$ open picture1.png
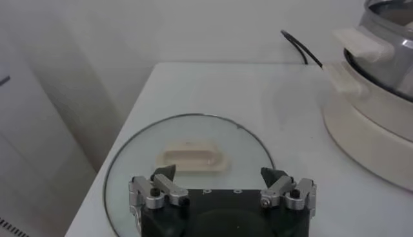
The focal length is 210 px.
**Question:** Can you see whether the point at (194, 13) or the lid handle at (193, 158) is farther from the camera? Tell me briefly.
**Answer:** the point at (194, 13)

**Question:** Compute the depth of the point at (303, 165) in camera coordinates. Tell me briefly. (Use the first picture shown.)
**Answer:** Estimated at 14.5 in.

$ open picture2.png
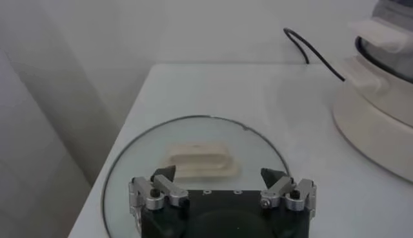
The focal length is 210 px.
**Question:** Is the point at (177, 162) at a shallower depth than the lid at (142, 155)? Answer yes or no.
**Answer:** yes

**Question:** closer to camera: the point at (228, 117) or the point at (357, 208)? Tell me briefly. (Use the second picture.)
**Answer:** It's the point at (357, 208).

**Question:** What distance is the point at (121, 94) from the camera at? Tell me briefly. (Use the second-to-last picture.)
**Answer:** Around 28.8 in.

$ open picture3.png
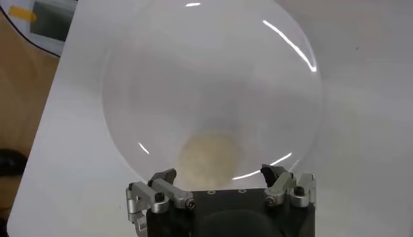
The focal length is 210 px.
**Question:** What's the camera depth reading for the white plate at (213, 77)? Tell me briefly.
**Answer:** Around 12.6 in.

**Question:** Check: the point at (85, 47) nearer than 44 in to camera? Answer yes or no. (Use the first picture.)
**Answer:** yes

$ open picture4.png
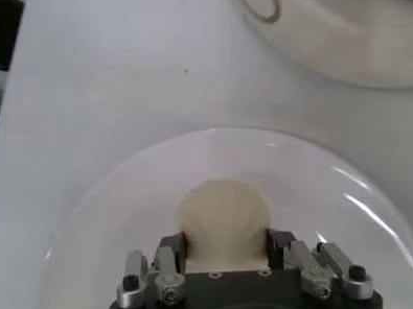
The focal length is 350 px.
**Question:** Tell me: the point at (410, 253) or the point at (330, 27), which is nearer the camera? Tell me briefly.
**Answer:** I'd say the point at (330, 27).

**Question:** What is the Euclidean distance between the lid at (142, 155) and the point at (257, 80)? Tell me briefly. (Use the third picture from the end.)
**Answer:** roughly 13.3 in

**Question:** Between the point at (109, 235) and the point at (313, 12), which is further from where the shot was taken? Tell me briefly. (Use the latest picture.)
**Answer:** The point at (109, 235) is the more distant one.

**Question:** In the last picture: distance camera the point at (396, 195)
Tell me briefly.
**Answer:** Roughly 11.6 in.

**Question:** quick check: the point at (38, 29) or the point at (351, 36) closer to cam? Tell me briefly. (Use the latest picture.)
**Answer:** The point at (351, 36), by the look of it.

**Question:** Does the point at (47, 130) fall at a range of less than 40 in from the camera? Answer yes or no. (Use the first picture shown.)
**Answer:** yes

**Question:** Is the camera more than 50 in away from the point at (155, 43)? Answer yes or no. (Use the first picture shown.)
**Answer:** no

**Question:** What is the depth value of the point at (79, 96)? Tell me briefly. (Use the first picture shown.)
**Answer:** Depth: 29.3 in.

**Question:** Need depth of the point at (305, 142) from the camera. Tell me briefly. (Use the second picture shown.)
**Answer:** Around 15.1 in.

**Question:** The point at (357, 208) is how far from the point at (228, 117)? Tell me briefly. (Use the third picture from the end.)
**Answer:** Estimated: 10.0 in.

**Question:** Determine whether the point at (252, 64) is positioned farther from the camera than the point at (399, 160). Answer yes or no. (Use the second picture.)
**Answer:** yes

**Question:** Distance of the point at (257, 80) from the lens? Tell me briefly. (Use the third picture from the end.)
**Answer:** It's 21.2 in away.

